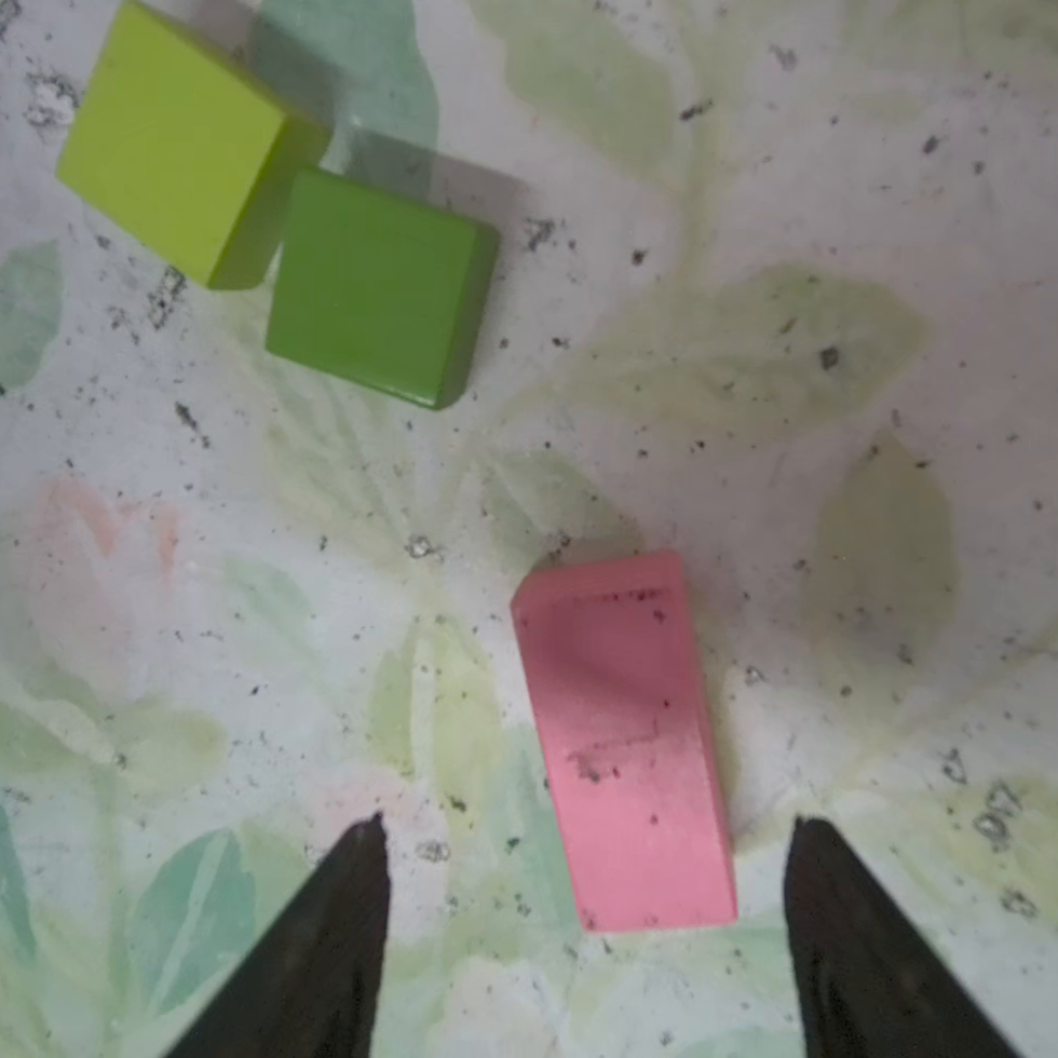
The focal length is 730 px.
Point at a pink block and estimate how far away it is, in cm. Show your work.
Location: (604, 623)
Edges: (545, 762), (711, 733)
Size in the image = sqrt((711 - 545)^2 + (762 - 733)^2) = 169 px
Physical size: about 2.9 cm
Depth = focal length * physical size / size in the image = 730 * 2.9 / 169 = 12.5 cm
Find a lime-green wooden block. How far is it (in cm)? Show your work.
Location: (187, 147)
Edges: (128, 231), (242, 69)
Size in the image = sqrt((242 - 128)^2 + (231 - 69)^2) = 198 px
Physical size: about 3.1 cm
Depth = focal length * physical size / size in the image = 730 * 3.1 / 198 = 11.4 cm
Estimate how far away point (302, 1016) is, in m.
0.066
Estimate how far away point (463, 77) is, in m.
0.120
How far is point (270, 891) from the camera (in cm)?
15.7
